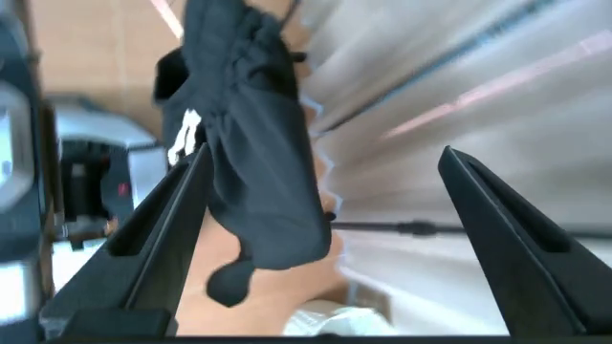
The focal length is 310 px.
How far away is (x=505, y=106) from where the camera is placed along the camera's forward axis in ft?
1.949

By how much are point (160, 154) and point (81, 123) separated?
0.233 metres

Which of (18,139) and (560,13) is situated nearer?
(18,139)

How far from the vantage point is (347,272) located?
1343 millimetres

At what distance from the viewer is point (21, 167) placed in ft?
1.155

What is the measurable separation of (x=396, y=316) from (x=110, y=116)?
116.6cm

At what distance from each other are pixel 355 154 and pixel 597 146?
797 millimetres

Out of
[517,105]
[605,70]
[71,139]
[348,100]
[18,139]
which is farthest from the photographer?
[348,100]

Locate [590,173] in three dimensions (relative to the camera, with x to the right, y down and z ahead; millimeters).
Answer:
(468, -1, 493)

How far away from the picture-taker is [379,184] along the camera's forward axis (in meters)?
1.076

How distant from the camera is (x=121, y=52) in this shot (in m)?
1.209

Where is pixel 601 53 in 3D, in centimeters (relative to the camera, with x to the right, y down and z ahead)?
(44.3, -18.0, 45.0)

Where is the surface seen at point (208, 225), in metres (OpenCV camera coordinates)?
(-0.378, 0.207, 1.250)

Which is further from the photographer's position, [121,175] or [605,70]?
[121,175]

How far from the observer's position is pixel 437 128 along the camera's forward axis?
2.606 feet

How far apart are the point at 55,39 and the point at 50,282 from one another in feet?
3.812

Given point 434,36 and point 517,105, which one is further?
point 434,36

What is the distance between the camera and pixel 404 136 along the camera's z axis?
37.43 inches

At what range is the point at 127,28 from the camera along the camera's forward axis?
1.226 m

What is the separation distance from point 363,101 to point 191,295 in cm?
97.4

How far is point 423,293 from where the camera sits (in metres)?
0.888

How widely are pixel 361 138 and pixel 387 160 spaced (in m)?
0.202

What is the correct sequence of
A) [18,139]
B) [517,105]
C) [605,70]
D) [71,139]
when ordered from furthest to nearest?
[71,139] > [517,105] > [605,70] > [18,139]
